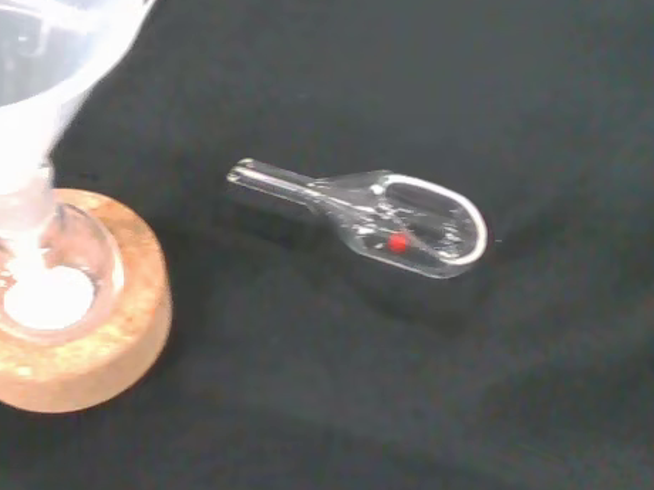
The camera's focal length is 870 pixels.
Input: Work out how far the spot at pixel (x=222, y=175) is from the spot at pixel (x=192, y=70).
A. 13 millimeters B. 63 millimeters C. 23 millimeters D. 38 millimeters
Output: B
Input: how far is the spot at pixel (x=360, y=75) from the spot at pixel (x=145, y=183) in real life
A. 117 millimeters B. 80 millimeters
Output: A
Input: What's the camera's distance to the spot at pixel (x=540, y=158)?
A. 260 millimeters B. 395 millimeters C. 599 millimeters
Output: B
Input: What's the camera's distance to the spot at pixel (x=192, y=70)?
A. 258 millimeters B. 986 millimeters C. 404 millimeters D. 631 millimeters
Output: C
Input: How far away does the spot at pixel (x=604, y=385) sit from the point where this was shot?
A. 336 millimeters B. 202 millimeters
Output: A
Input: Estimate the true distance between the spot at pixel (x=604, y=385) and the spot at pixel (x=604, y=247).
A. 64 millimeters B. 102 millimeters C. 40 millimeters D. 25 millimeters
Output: A
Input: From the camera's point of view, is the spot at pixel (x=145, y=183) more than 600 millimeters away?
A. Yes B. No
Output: B
